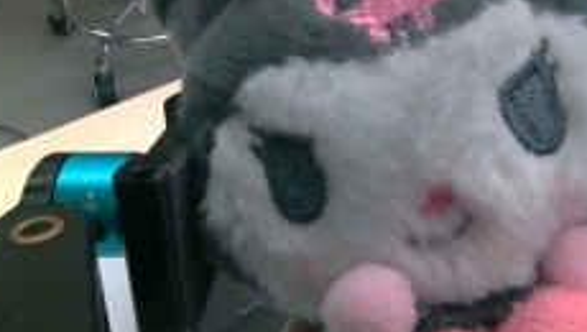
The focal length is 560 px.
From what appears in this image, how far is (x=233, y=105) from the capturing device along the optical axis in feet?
0.255

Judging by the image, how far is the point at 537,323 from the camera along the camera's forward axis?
2.65 inches

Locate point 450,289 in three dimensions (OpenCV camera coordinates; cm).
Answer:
(2.1, 1.6, 7.3)

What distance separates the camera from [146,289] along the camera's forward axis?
8.6cm

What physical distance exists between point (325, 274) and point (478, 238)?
2.1cm

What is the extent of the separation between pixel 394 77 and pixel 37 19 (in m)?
1.422

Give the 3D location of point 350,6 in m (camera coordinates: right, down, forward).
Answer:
(0.008, -0.022, 0.074)

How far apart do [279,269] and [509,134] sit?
0.036 m

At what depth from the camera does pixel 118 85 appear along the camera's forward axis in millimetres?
1235

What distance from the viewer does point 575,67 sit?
7.1 centimetres

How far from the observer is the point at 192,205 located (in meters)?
0.086

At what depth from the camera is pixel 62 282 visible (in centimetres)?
6.5

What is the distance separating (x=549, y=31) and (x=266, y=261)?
0.050 m

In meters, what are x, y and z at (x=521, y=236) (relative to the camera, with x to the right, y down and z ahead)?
(0.030, 0.009, 0.070)

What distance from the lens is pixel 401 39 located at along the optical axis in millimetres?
70

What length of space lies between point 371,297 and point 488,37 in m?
0.036

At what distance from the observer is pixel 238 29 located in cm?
7.9

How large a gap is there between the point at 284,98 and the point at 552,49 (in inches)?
1.43
